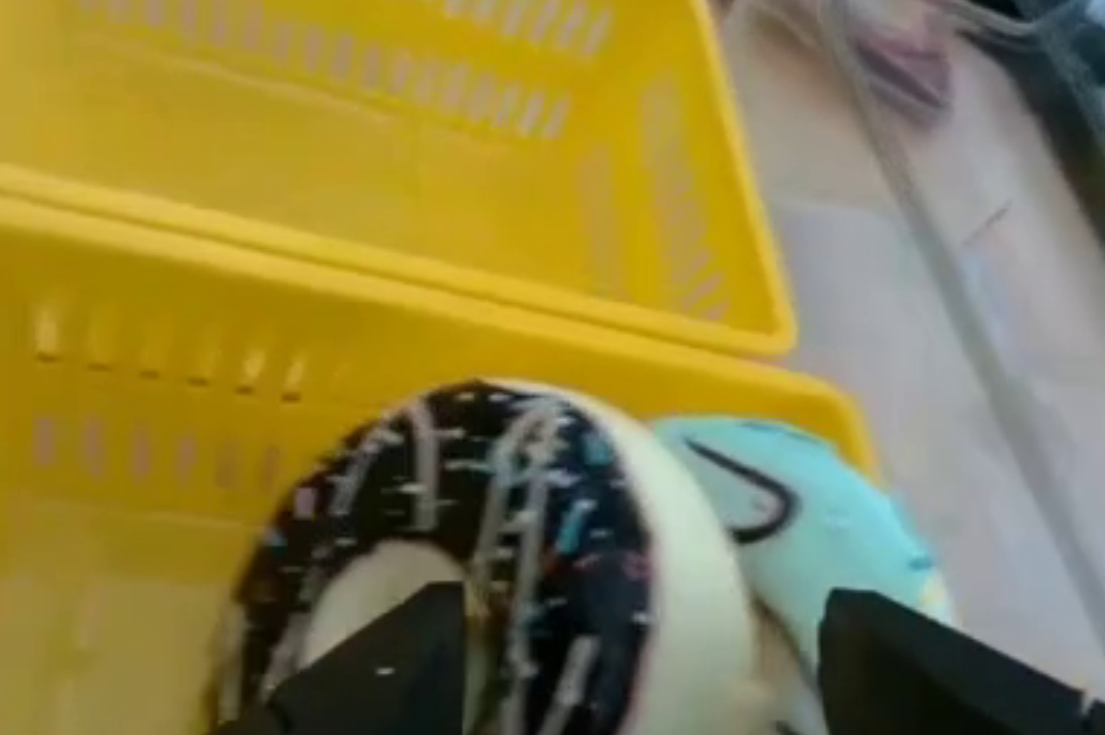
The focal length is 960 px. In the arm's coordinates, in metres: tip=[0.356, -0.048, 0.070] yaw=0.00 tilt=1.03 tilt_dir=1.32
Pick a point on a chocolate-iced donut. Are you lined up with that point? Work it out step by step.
Chocolate-iced donut: pixel (489, 660)
Where the gripper would land if lowered vertically: (642, 624)
Offset right in the picture ≈ -0.017 m
Offset up in the picture ≈ -0.005 m
Picture right, in the arm's axes = (cos(yaw), sin(yaw)) = (cos(0.00), sin(0.00)) = (1.000, 0.000)
Picture up, in the arm's axes = (-sin(yaw), cos(yaw)) = (0.000, 1.000)
Move = offset right · picture right + offset up · picture up = -0.017 · (1.000, 0.000) + (-0.005) · (0.000, 1.000) = (-0.017, -0.005) m
New position = tip + move = (0.356, -0.048) + (-0.017, -0.005) = (0.339, -0.053) m
Distance to move = √((-0.017)² + (-0.005)²) = 0.018 m
Lined up (within 0.02 m)? 0.018 < 0.02, so yes
